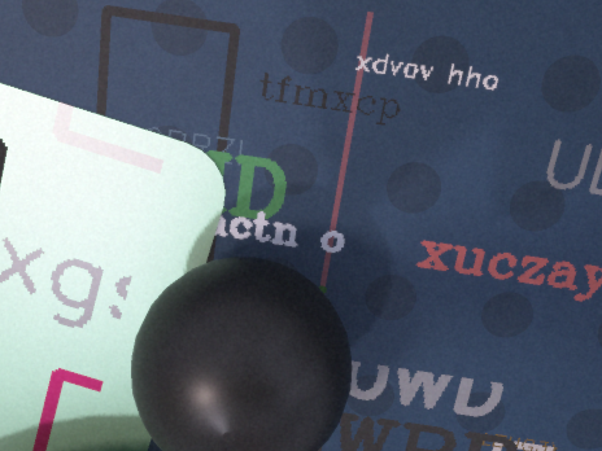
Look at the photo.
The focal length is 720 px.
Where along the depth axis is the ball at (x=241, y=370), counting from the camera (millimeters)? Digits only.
121

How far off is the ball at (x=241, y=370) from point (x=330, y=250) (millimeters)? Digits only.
43

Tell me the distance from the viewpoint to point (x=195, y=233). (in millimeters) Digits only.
156

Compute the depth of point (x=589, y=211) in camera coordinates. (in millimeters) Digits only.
152

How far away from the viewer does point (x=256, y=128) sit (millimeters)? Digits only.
147

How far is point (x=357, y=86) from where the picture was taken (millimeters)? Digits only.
143

